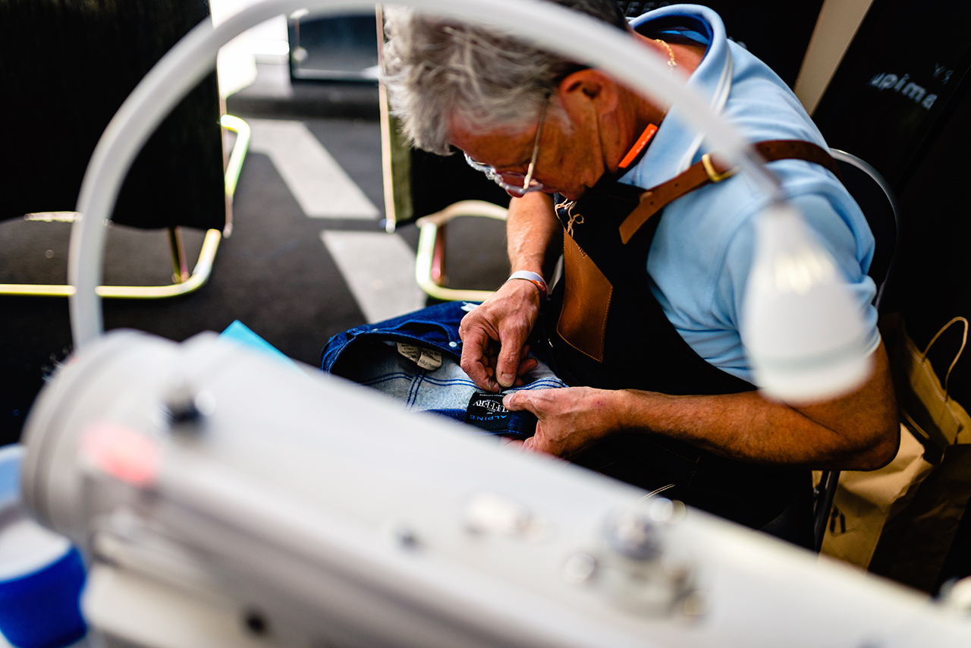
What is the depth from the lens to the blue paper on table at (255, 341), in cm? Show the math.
Edge pixels: (219, 335), (294, 364)
Physical size across the line of sight ≈ 14.6 cm
Apparent size = √((294 - 219)² + (364 - 335)²) = 80 px
Focal length ≈ 630 px
Depth = focal length · physical size / apparent size = 630 · 14.6 / 80 = 115.0 cm
